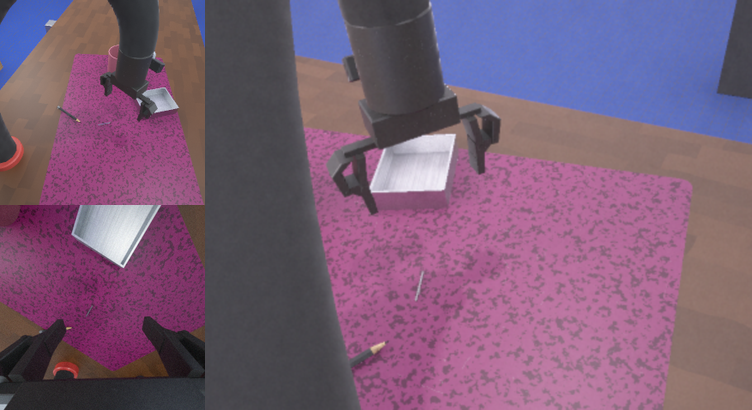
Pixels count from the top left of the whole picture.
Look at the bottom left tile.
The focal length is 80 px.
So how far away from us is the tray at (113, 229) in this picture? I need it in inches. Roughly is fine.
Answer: The depth is 5 in.
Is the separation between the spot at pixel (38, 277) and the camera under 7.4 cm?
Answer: no
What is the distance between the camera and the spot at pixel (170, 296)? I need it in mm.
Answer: Approximately 191 mm.
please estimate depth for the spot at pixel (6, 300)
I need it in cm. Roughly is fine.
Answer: Looks like 20 cm.
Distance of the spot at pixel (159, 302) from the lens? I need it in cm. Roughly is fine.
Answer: About 20 cm.
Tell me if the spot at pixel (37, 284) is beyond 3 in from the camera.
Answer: yes
